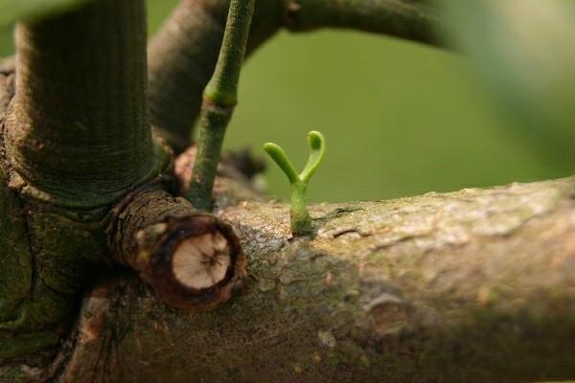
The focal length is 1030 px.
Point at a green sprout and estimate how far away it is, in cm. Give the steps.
Pixel: (299, 179)
Opposite edges: (299, 235), (308, 133)
Apparent size = √((308 - 299)² + (235 - 133)²) = 102 px
Actual size ≈ 1.7 cm
Distance from the camera = focal length × actual size / apparent size = 1030 × 1.7 / 102 = 17.2 cm
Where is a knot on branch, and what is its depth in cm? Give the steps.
Pixel: (177, 249)
Opposite edges: (117, 208), (236, 288)
Apparent size = √((236 - 117)² + (288 - 208)²) = 143 px
Actual size ≈ 2.3 cm
Distance from the camera = focal length × actual size / apparent size = 1030 × 2.3 / 143 = 16.6 cm
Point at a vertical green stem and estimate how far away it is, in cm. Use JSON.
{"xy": [300, 210], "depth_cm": 17.2}
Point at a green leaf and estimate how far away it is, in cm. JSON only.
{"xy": [313, 154], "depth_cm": 17.9}
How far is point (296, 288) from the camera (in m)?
0.17
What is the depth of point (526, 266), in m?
0.15
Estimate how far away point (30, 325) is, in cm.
18.5
